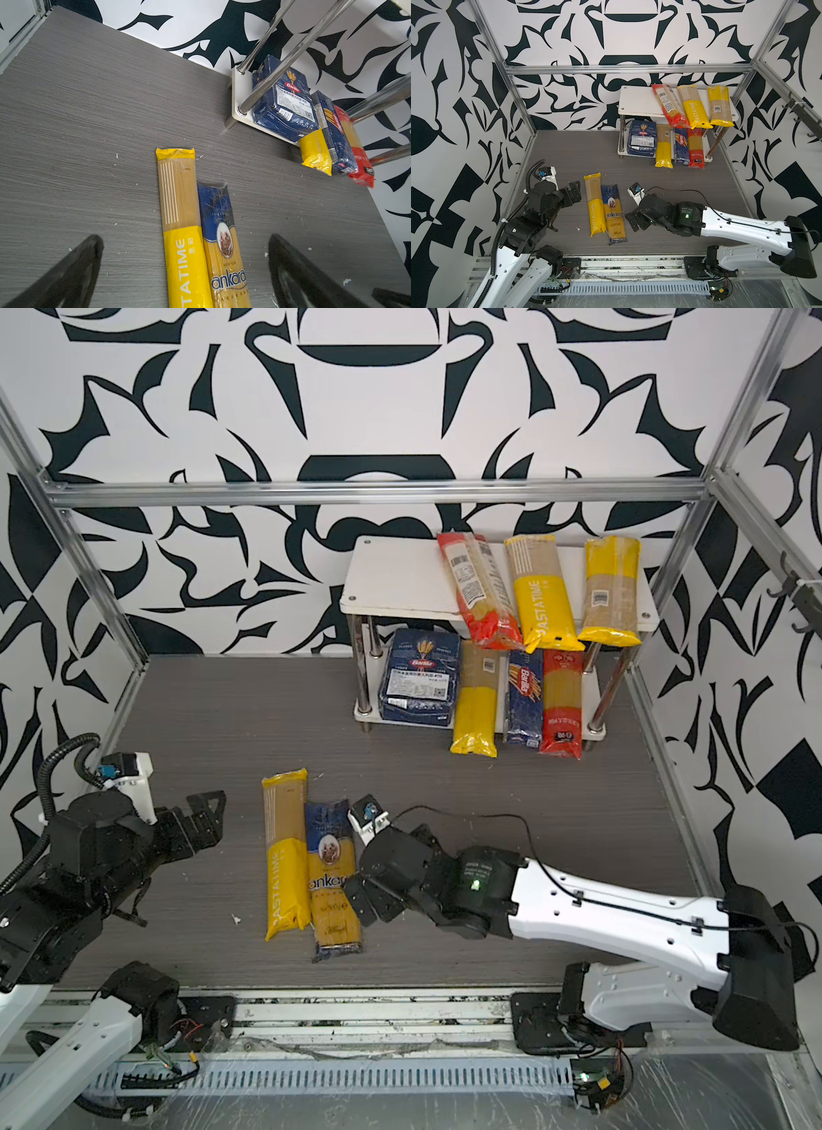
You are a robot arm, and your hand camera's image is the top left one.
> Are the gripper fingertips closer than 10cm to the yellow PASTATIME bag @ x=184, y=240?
no
